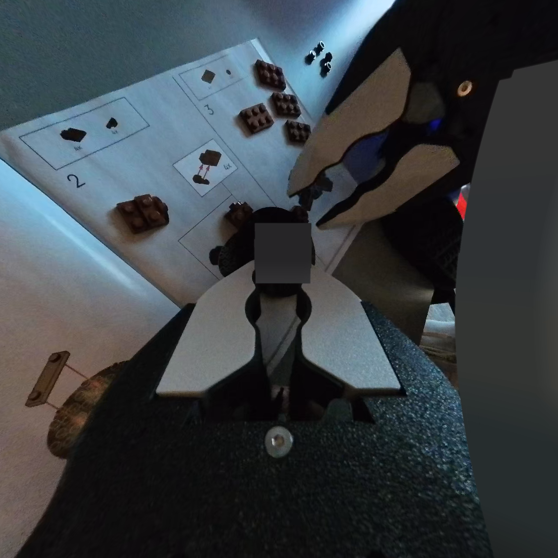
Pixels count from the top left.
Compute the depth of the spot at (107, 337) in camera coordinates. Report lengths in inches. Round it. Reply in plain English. In this image, the depth of the spot at (107, 337) is roughly 4 inches.
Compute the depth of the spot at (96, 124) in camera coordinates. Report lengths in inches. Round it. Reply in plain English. In this image, the depth of the spot at (96, 124) is roughly 5 inches.
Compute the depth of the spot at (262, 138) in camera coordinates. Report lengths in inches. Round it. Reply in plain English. In this image, the depth of the spot at (262, 138) is roughly 7 inches.
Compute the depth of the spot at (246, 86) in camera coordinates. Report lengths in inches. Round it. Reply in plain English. In this image, the depth of the spot at (246, 86) is roughly 7 inches.
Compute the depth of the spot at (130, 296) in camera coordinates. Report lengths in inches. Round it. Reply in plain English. In this image, the depth of the spot at (130, 296) is roughly 5 inches.
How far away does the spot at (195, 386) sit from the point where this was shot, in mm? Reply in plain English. Looking through the camera, the spot at (195, 386) is about 65 millimeters away.
